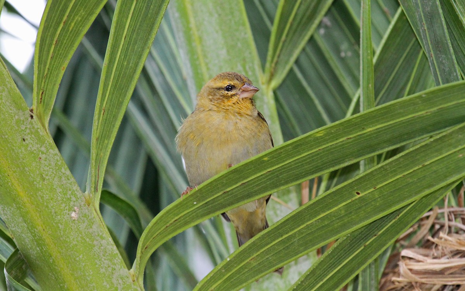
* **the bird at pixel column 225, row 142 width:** 2 inches
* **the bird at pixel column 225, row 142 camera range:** 16 inches
